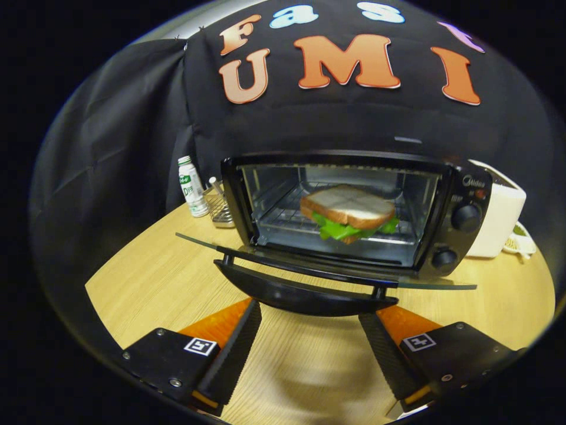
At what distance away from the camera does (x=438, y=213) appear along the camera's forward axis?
153 millimetres

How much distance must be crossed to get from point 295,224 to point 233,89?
0.75m

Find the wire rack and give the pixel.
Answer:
(282, 218)

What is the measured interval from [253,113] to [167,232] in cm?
58.5

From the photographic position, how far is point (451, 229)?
15.0 centimetres

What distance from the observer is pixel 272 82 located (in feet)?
1.87

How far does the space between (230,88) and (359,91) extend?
0.54 m

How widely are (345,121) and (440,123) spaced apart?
32.3cm

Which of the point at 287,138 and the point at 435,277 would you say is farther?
the point at 287,138

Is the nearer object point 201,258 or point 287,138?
point 201,258

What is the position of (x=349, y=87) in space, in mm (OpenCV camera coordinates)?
(196, -471, 474)

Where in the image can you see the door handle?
[306,295]

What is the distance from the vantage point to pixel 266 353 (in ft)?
0.55

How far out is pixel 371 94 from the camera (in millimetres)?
455

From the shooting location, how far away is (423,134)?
44.3 cm

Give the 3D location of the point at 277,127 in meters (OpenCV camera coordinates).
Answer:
(-0.027, -0.369, 0.667)

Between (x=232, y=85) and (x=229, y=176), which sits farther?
(x=232, y=85)

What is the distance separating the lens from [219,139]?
0.81 metres

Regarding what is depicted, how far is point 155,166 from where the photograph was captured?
0.77 meters
